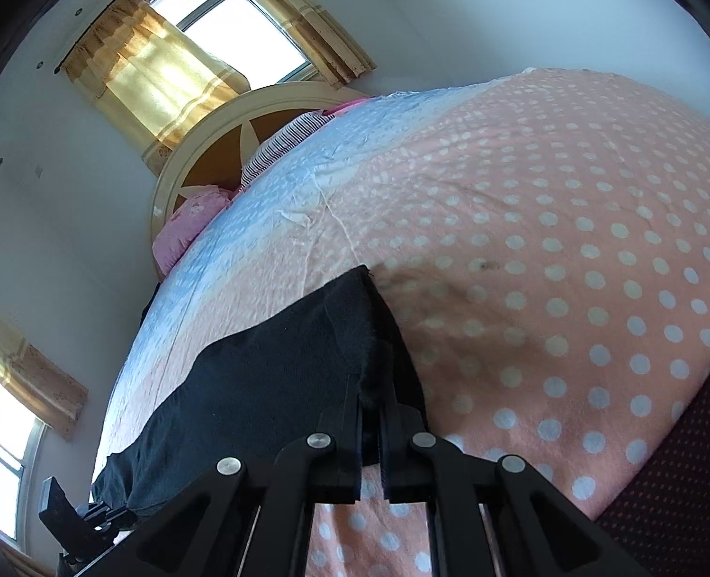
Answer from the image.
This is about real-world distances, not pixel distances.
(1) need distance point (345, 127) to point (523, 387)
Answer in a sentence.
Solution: From point (345, 127) to point (523, 387) it is 94.6 centimetres.
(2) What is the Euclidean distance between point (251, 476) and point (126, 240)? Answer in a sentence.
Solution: The distance from point (251, 476) to point (126, 240) is 244.8 centimetres.
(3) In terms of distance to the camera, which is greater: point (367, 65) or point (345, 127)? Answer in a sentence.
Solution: Between point (367, 65) and point (345, 127), the one lying at greater depth is point (367, 65).
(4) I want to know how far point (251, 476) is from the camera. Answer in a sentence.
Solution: Seen from the camera, point (251, 476) lies at a depth of 6.2 centimetres.
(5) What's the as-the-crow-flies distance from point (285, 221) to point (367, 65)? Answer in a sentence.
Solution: The 3D distance between point (285, 221) and point (367, 65) comes to 160.4 centimetres.
